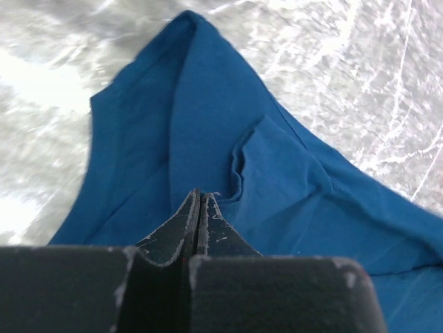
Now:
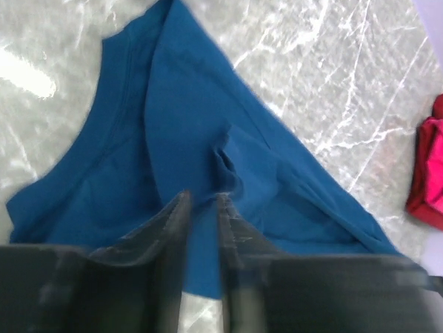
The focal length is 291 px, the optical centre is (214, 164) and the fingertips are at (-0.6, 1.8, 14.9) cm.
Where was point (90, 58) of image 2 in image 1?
[79, 119]
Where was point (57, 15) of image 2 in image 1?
[40, 83]
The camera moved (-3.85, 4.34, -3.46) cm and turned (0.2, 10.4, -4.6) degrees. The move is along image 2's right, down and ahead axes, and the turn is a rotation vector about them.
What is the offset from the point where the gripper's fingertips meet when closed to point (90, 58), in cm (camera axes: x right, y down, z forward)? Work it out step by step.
Same point in image 1: (79, 119)
Lens distortion: small
Corrected for the turn = (79, 119) rotated by (-0.2, -10.4, 4.6) degrees = (13, 101)
Parallax in x = 13 - 90 = -77 px
Pixels from centre = 13 - 214 = -201 px
Depth = (focal length × move right - pixels from centre × move ahead) / parallax = (291 × (-3.85) - (-201) × (-3.46)) / (-77) = (-1120.35 - 695.46) / (-77) = -1815.81 / (-77) = 23.6 cm
Right of the camera ≈ -10.2 cm
Down from the camera ≈ -8.7 cm
From the fingertips = (right, down, depth) - fingertips = (-10.2, -8.7, 23.6) - (-0.6, 1.8, 14.9) = (-9.6, -10.5, 8.7) cm
Between the fingers? no
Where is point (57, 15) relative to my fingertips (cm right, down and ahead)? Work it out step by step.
Same point in image 1: (40, 83)
Lens distortion: small
Corrected for the turn = (40, 83) rotated by (-0.2, -10.4, 4.6) degrees = (-33, 55)
Parallax in x = -33 - 57 = -90 px
Pixels from centre = -33 - 214 = -247 px
Depth = (focal length × move right - pixels from centre × move ahead) / parallax = (291 × (-3.85) - (-247) × (-3.46)) / (-90) = (-1120.35 - 854.62) / (-90) = -1974.97 / (-90) = 21.9 cm
Right of the camera ≈ -12.0 cm
Down from the camera ≈ -11.3 cm
From the fingertips = (right, down, depth) - fingertips = (-12.0, -11.3, 21.9) - (-0.6, 1.8, 14.9) = (-11.4, -13.1, 7.0) cm
Between the fingers? no
